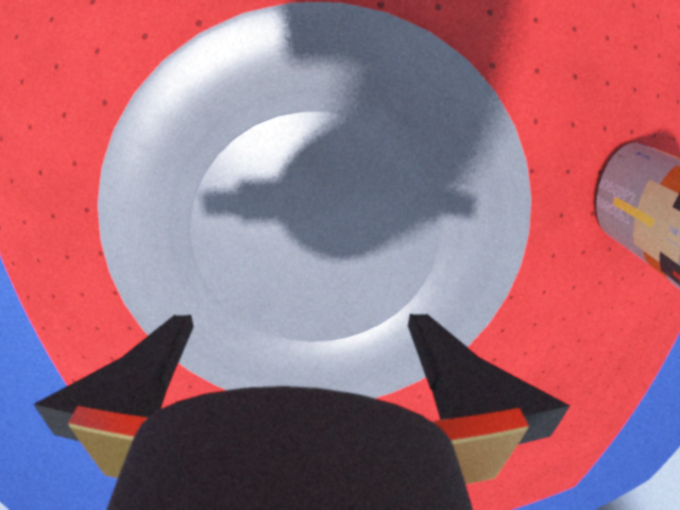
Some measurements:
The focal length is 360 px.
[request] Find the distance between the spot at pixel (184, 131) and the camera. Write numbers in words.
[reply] Six inches
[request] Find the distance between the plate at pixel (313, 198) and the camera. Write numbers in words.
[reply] Seven inches
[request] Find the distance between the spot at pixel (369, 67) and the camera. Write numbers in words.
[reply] Five inches
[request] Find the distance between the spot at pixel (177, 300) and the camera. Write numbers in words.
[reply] Seven inches
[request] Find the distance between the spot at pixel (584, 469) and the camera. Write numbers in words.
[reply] Fifteen inches
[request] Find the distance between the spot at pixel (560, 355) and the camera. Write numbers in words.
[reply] Ten inches
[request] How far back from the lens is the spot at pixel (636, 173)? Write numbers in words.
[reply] Six inches
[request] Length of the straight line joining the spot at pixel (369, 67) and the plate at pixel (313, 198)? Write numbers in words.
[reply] Three inches
